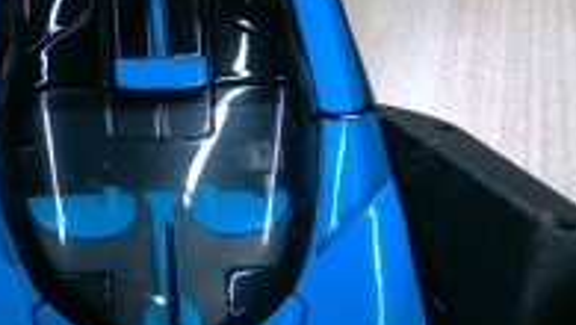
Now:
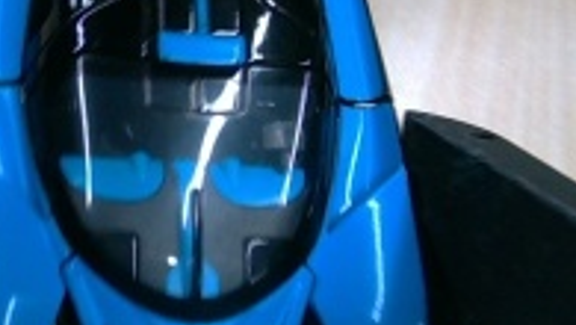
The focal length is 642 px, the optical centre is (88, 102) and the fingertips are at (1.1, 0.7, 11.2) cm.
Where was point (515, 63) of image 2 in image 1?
[527, 75]
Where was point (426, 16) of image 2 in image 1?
[426, 33]
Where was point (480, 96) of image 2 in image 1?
[490, 113]
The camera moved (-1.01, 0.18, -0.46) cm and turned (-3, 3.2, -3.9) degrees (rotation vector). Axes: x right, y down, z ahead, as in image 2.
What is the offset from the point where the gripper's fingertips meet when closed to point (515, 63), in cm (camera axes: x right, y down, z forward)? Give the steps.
Match in image 1: (527, 75)
Lens distortion: small
With the camera's turn undone = (527, 75) rotated by (3, -3.2, 3.9) degrees = (479, 71)
Parallax in x = 479 − 515 = -36 px
Pixels from centre = 479 − 88 = 391 px
Depth = (focal length × move right − pixels from centre × move ahead) ÷ parallax = (642 × (-1.01) − 391 × (-0.46)) ÷ (-36) = (-648.42 − (-179.86)) ÷ (-36) = -468.56 ÷ (-36) = 13.0 cm
Right of the camera = (x − centre x) × depth ÷ focal length = (515 − 88) × 13.0 ÷ 642 = 8.6 cm
Down from the camera = (y − centre y) × depth ÷ focal length = (63 − 102) × 13.0 ÷ 642 = -0.8 cm
Offset = (right, down, depth) − fingertips = (8.6, -0.8, 13.0) − (1.1, 0.7, 11.2) = (7.5, -1.5, 1.8) cm
Is that point where the fingertips would close? no
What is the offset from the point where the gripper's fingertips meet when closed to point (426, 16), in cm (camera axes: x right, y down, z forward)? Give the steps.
Match in image 1: (426, 33)
Lens distortion: small
With the camera's turn undone = (426, 33) rotated by (3, -3.2, 3.9) degrees = (388, 23)
Parallax in x = 388 − 426 = -38 px
Pixels from centre = 388 − 88 = 300 px
Depth = (focal length × move right − pixels from centre × move ahead) ÷ parallax = (642 × (-1.01) − 300 × (-0.46)) ÷ (-38) = (-648.42 − (-138)) ÷ (-38) = -510.42 ÷ (-38) = 13.4 cm
Right of the camera = (x − centre x) × depth ÷ focal length = (426 − 88) × 13.4 ÷ 642 = 7.1 cm
Down from the camera = (y − centre y) × depth ÷ focal length = (16 − 102) × 13.4 ÷ 642 = -1.8 cm
Offset = (right, down, depth) − fingertips = (7.1, -1.8, 13.4) − (1.1, 0.7, 11.2) = (6.0, -2.5, 2.2) cm
Is that point where the fingertips would close? no
